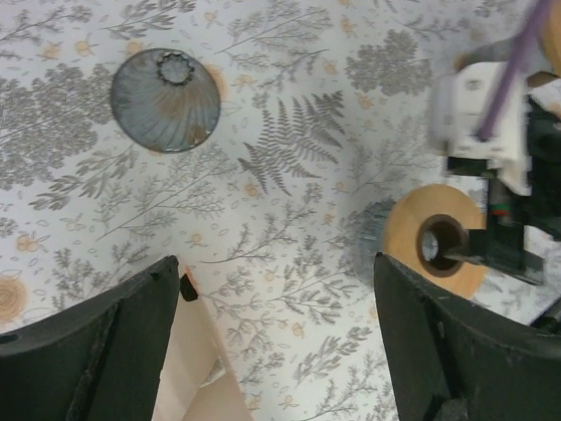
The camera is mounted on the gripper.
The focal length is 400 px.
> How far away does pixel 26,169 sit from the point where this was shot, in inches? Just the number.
14
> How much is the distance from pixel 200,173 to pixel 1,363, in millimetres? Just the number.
365
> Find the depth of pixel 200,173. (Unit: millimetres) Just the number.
412
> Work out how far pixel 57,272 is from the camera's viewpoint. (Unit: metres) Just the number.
0.36
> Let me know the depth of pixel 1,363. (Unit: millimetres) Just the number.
54
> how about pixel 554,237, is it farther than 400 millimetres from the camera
No.
